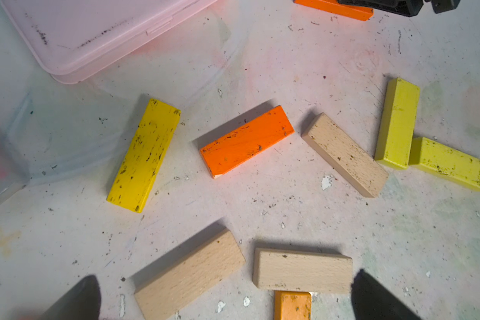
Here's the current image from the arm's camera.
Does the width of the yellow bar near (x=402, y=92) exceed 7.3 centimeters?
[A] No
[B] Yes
[A] No

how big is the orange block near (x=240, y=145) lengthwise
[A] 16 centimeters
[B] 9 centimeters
[B] 9 centimeters

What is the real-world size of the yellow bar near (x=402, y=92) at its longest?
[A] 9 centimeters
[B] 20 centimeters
[A] 9 centimeters

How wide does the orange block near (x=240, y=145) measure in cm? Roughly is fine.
3 centimeters.

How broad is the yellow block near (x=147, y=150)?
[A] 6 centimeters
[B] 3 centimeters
[B] 3 centimeters

